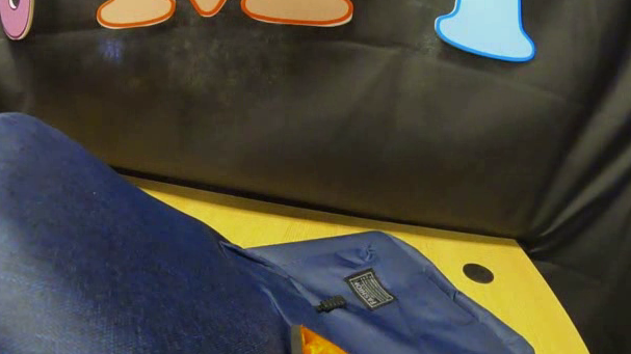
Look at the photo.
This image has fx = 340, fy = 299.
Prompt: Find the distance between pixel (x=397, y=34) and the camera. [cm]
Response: ~43.8 centimetres

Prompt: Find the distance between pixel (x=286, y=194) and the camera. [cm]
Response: ~55.9 centimetres

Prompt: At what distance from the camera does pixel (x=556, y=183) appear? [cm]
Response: ~54.1 centimetres

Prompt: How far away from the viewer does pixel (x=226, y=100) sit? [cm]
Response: ~48.3 centimetres

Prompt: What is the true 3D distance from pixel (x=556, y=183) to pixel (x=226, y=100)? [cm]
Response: ~63.3 centimetres

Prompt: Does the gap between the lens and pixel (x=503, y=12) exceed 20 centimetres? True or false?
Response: true

